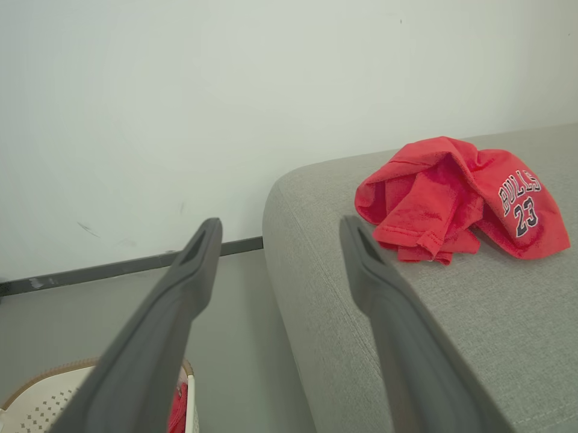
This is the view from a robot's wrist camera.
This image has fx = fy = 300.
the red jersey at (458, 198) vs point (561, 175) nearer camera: The red jersey at (458, 198).
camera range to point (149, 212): 82 cm.
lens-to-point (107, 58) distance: 63 cm.
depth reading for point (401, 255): 32 cm.
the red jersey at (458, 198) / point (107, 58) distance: 72 cm.
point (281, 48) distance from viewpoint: 70 cm.
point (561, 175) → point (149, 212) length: 87 cm.
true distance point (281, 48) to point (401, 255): 58 cm.
